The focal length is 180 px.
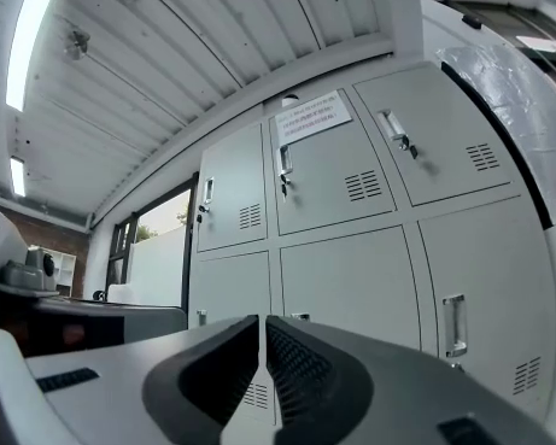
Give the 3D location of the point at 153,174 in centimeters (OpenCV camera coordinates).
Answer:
(-162.1, -65.8, 205.7)

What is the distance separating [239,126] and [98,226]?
4164 millimetres

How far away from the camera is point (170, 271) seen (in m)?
1.803

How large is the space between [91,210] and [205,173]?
453.8 cm

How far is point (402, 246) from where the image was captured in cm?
31.5

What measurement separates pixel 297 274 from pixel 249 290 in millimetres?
132

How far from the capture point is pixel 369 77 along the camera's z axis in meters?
0.463

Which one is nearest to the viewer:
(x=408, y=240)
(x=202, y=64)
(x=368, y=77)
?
(x=408, y=240)

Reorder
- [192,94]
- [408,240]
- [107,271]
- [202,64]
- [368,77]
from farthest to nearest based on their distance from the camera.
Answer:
[107,271] → [192,94] → [202,64] → [368,77] → [408,240]

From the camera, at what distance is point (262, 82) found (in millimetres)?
1335

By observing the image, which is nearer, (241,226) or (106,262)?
(241,226)

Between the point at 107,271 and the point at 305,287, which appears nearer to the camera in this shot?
the point at 305,287

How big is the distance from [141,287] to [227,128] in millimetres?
2316

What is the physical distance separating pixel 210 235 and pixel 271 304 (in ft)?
0.956

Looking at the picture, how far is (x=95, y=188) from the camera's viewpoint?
2338mm

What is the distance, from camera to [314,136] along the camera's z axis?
0.484 m

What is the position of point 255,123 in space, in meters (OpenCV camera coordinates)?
(-0.078, -0.362, 0.620)

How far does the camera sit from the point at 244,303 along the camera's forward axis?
42.4 cm

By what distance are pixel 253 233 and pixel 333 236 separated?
20.4 centimetres

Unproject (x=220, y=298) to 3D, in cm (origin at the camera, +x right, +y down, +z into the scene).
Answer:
(-15.7, 20.9, 46.0)

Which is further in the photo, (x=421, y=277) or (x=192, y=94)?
(x=192, y=94)

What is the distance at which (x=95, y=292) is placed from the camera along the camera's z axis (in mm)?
1712

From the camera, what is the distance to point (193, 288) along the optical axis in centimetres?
51.2
